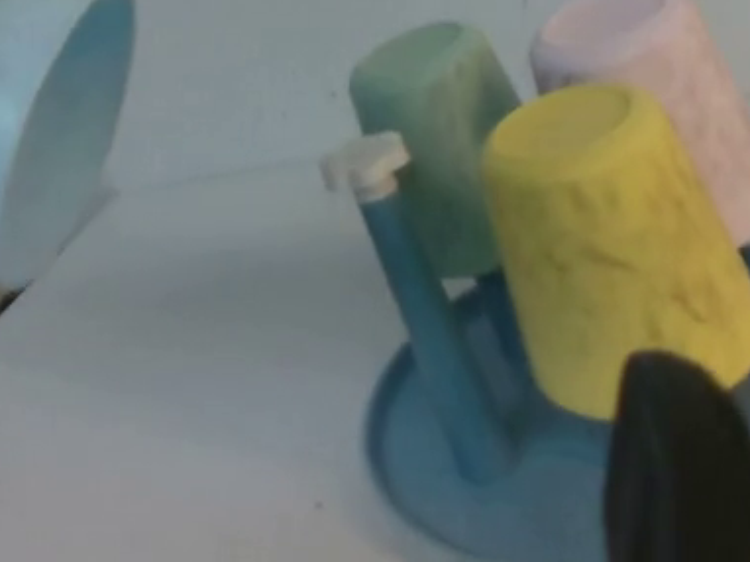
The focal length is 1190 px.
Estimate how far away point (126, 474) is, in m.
0.568
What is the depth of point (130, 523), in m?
0.534
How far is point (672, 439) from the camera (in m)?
0.096
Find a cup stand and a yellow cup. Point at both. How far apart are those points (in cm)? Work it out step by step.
Cup stand: pixel (536, 513), depth ≈ 42.9 cm
Yellow cup: pixel (623, 266), depth ≈ 35.2 cm
Offset across the image ≈ 9.8 cm
Depth offset = 42.9 − 35.2 = 7.7 cm
Straight-line distance = √(offset across the image² + depth offset²) = √(9.8² + 7.7²) = 12.5 cm
